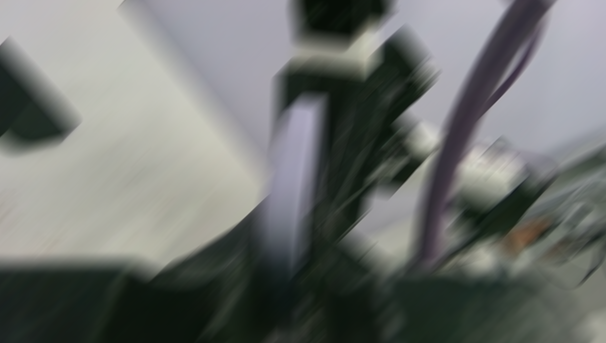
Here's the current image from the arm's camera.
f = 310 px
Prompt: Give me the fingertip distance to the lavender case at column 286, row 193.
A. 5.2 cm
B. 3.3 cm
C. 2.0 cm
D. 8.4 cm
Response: A

